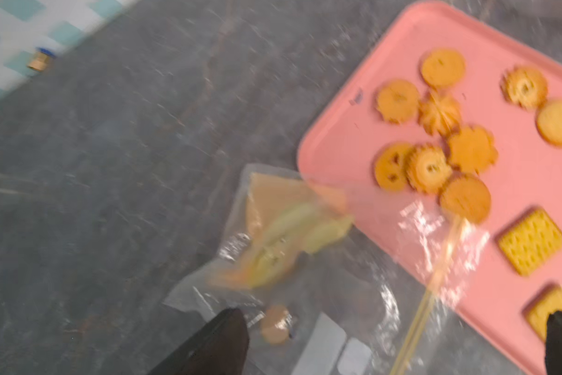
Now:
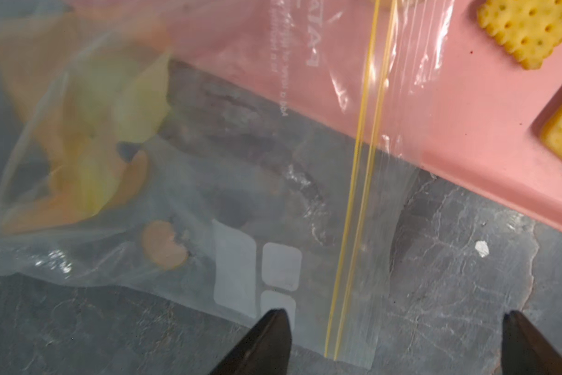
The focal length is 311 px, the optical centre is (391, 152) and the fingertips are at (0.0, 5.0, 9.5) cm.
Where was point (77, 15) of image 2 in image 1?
[308, 186]
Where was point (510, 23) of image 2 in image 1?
[513, 250]
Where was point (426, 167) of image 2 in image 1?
[462, 317]
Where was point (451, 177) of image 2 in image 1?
[475, 327]
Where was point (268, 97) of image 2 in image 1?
[387, 252]
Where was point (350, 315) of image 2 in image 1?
out of view
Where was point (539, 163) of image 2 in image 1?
[524, 333]
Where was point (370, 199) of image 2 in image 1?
[424, 329]
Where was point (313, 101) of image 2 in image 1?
[412, 260]
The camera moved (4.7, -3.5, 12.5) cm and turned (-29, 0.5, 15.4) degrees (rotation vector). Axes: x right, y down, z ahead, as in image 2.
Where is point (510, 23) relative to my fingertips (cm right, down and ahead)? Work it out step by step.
In image 1: (513, 250)
Lens distortion: small, but non-square pixels can throw off triangulation
Depth ~ 12.1 cm
Right of the camera ~ 4.6 cm
Down from the camera ~ -4.7 cm
Offset = (right, down, depth) - fingertips = (4.6, -4.7, 12.1) - (0.0, 5.0, 9.5) = (4.6, -9.7, 2.6) cm
Would closing now pinch that exact spot? no
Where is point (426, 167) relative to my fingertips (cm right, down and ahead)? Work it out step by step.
In image 1: (462, 317)
Lens distortion: small, but non-square pixels can throw off triangulation
Depth ~ 13.2 cm
Right of the camera = (x - centre x) * depth / focal length = (426 - 391) * 13.2 / 311 = 1.5 cm
Down from the camera = (y - centre y) * depth / focal length = (167 - 152) * 13.2 / 311 = 0.6 cm
Offset = (right, down, depth) - fingertips = (1.5, 0.6, 13.2) - (0.0, 5.0, 9.5) = (1.5, -4.4, 3.7) cm
Would closing now pinch that exact spot? no
